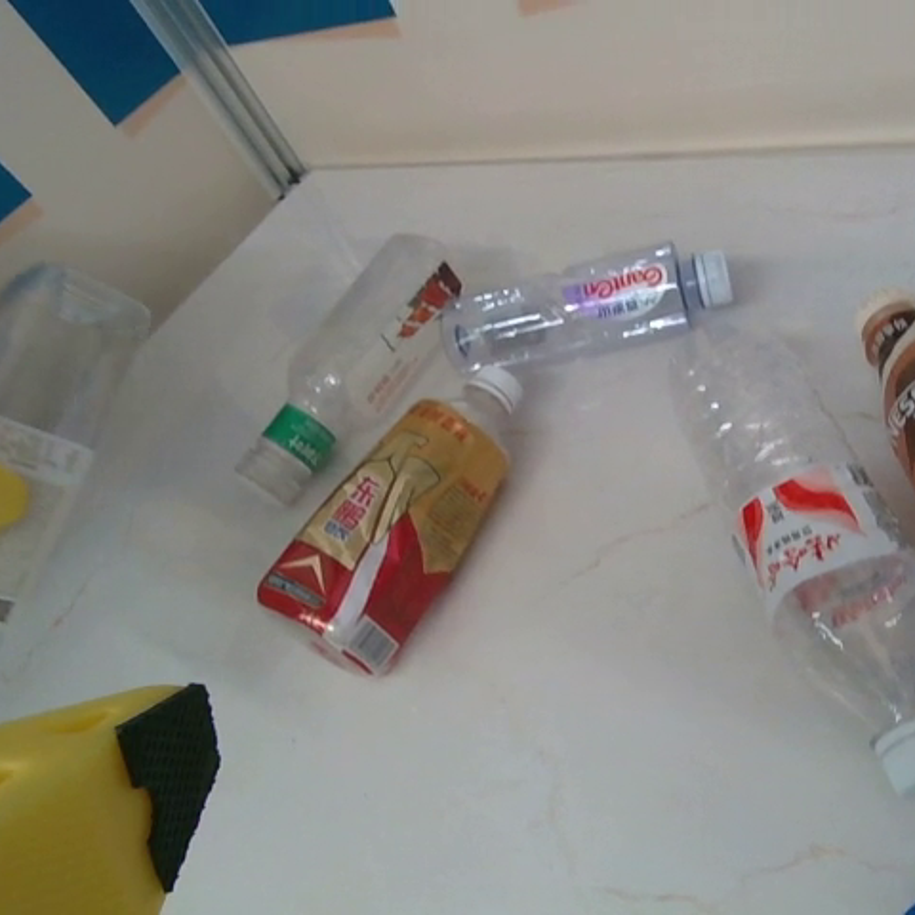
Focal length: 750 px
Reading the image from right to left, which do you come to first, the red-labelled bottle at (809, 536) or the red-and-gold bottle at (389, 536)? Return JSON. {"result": "the red-labelled bottle"}
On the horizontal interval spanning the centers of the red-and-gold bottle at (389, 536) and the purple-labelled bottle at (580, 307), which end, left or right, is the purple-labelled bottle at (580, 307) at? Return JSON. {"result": "right"}
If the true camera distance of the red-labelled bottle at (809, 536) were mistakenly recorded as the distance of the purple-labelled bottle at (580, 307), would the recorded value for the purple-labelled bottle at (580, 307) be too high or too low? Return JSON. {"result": "too low"}
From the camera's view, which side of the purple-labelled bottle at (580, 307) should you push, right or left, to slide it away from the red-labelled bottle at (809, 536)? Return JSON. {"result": "right"}
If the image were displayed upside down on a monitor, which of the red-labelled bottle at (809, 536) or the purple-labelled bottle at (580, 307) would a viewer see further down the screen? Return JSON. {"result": "the purple-labelled bottle"}
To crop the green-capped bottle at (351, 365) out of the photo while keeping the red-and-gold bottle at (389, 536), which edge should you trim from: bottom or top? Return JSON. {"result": "top"}
